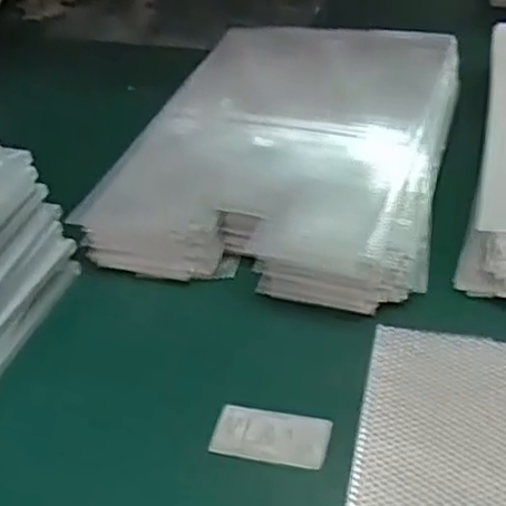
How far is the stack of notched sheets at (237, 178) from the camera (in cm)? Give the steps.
Edge pixels: (66, 220), (430, 220)
Actual span: about 34.5 cm
Apparent span = 430 - 66 = 364 px
Focal length: about 760 px
Distance from the camera = focal length * actual span / apparent span = 760 * 34.5 / 364 = 72.0 cm
